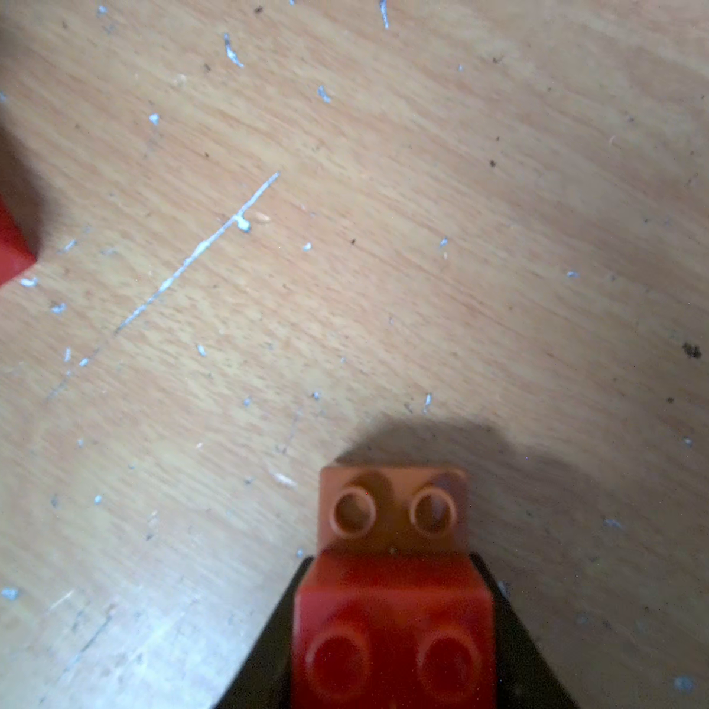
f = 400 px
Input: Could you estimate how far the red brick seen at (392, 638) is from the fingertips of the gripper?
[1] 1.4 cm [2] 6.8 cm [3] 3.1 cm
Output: [3]
